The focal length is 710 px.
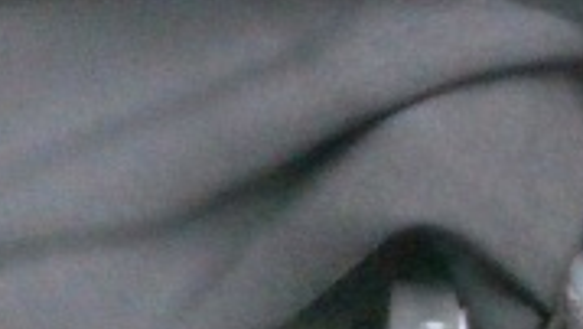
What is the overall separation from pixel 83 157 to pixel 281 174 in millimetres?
24

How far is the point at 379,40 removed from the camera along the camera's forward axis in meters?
0.086

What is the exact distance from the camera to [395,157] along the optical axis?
3.29 inches

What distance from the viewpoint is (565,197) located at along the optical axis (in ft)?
0.278

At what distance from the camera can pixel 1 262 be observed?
3.80 inches

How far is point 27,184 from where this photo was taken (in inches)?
3.68

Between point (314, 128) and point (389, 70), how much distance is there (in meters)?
0.011

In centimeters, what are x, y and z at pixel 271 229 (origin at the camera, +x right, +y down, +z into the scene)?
(-0.2, 0.8, 9.1)

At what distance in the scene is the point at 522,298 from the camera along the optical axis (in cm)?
8.3

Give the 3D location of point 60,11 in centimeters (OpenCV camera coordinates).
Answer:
(-2.7, -1.8, 9.4)

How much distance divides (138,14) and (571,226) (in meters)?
0.059

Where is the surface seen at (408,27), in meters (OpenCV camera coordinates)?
(0.014, -0.016, 0.086)

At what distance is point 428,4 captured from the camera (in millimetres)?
86

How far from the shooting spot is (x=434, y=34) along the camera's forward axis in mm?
85

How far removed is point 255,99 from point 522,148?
33 millimetres

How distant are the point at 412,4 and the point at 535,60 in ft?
0.054

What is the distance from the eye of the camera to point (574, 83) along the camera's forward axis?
88 millimetres

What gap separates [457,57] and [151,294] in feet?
0.160
